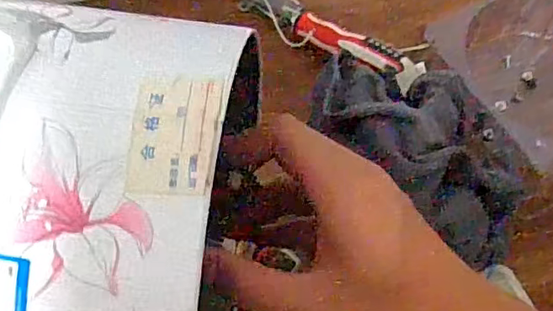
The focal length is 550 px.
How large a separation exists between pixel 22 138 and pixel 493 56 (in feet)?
1.39

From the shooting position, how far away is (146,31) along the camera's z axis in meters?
0.23

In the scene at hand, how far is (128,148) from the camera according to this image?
19.1 centimetres

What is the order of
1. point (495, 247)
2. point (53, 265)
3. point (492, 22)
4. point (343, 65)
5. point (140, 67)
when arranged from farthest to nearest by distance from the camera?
point (492, 22)
point (343, 65)
point (495, 247)
point (140, 67)
point (53, 265)

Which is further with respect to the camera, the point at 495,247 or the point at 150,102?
the point at 495,247

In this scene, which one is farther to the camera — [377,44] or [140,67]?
[377,44]

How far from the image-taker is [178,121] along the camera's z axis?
19.5 cm

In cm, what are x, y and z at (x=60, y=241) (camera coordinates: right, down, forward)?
(-7.3, 2.9, 18.7)

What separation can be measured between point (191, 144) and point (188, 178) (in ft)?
0.04

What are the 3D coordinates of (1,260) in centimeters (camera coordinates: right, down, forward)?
(-9.3, 3.5, 18.8)

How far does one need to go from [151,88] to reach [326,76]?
8.53 inches

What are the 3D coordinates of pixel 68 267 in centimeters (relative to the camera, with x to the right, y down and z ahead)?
(-7.0, 3.8, 18.7)

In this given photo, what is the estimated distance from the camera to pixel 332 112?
1.202 ft

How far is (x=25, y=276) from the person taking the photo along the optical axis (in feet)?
0.62

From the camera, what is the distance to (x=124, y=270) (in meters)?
0.19

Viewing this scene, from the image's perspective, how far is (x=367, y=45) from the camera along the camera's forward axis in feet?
1.50

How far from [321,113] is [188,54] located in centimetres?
16.3

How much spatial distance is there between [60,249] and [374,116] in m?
0.23

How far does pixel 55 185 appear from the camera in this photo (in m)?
0.19

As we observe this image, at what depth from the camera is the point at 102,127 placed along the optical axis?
19.4cm

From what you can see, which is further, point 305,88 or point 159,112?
point 305,88

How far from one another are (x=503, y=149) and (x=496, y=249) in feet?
0.23

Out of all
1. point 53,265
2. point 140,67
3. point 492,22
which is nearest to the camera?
point 53,265
